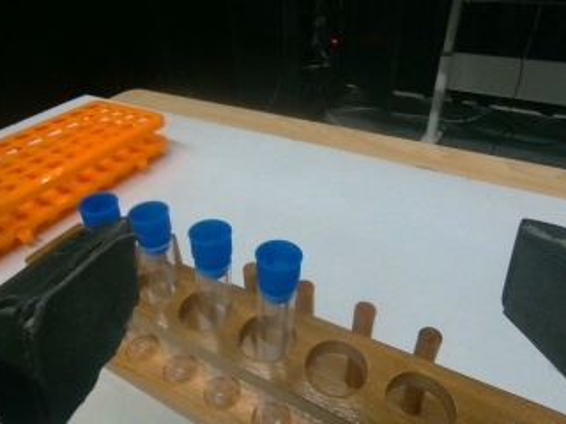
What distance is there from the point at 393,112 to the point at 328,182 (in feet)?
5.834

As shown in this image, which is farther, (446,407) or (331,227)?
(331,227)

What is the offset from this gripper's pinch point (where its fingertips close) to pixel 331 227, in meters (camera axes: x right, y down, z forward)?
(0.034, 0.007, 0.225)

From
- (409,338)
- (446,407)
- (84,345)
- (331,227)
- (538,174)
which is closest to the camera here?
(84,345)

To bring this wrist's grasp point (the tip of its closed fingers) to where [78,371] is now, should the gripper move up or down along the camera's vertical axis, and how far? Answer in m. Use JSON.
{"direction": "down", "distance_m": 0.021}

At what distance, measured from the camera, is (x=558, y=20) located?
1538 mm

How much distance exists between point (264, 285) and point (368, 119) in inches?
77.26

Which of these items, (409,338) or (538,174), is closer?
(409,338)

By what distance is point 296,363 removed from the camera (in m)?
0.143

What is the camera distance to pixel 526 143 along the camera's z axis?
1686 mm

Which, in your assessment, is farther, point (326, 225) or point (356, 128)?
point (356, 128)

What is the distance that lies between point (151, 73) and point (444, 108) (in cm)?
144.7

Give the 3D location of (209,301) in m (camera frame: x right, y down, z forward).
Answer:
(-0.030, 0.036, 0.155)

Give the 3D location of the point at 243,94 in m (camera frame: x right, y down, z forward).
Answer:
(-0.170, -0.502, 1.639)

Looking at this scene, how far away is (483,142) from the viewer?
5.628 ft

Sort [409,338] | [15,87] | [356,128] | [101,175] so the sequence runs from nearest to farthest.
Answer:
[409,338], [101,175], [15,87], [356,128]

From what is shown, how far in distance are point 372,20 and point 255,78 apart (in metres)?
0.610

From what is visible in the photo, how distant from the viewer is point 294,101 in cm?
168.8

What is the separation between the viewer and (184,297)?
0.171 metres

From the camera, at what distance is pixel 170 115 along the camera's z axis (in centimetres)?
55.1

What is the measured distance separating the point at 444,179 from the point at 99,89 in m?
1.399

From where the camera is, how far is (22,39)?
1.132 meters

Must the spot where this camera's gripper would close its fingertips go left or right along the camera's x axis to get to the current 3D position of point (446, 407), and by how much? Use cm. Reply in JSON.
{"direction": "right", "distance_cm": 4.8}

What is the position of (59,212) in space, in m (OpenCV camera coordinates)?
(-0.216, 0.001, 0.368)

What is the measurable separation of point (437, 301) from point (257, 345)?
166mm

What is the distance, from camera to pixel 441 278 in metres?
0.285

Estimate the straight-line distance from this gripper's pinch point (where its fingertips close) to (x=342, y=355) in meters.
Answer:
0.068
